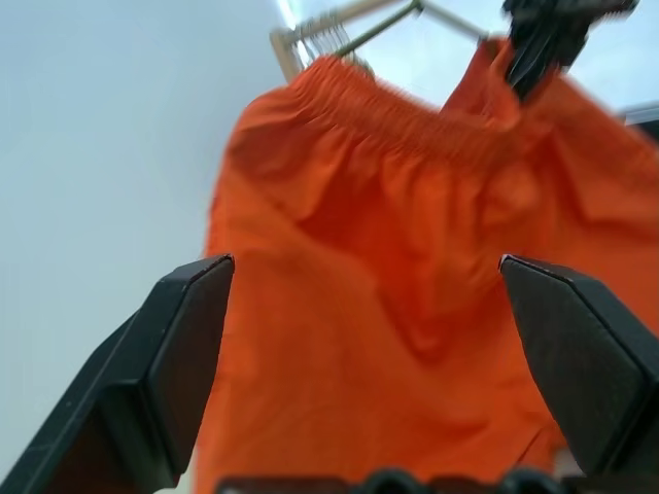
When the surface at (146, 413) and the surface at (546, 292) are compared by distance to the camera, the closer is the surface at (146, 413).
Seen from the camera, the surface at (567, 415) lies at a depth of 8.0cm.
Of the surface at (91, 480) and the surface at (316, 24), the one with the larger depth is the surface at (316, 24).
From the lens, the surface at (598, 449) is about 7.0cm away.
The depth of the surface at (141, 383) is 6.1cm.
